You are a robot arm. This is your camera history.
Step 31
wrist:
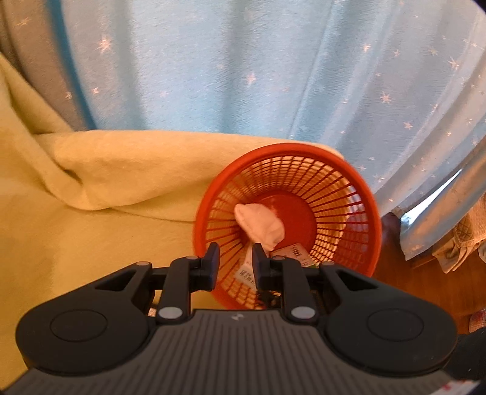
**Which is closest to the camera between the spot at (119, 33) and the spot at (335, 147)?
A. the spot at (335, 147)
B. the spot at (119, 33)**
B

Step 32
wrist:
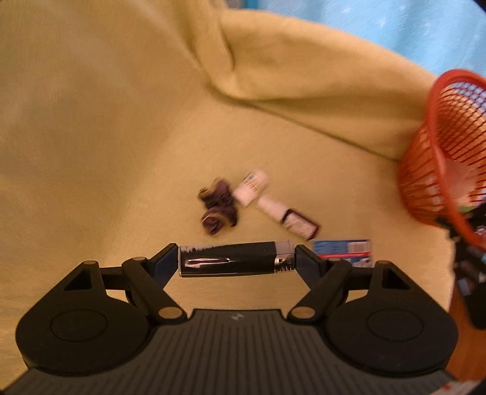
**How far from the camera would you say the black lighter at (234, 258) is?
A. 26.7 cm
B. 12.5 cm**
B

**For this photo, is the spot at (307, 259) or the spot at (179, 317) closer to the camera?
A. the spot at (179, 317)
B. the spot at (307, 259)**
A

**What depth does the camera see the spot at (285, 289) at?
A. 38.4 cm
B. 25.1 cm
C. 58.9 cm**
B

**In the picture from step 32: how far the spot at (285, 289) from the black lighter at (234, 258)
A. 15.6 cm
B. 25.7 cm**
A

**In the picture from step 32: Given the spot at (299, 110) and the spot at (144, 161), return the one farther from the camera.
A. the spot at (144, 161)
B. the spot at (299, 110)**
B

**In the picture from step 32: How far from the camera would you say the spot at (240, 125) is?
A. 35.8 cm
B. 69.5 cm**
A

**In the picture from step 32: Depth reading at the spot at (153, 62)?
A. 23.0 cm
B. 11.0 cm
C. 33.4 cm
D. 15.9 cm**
A

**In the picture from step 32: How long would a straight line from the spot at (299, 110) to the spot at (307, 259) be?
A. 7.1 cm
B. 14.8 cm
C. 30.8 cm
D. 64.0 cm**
C

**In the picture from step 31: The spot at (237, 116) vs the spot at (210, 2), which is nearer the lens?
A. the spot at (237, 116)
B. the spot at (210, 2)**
B

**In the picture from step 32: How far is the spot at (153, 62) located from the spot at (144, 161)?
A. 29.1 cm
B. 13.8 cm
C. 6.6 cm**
B

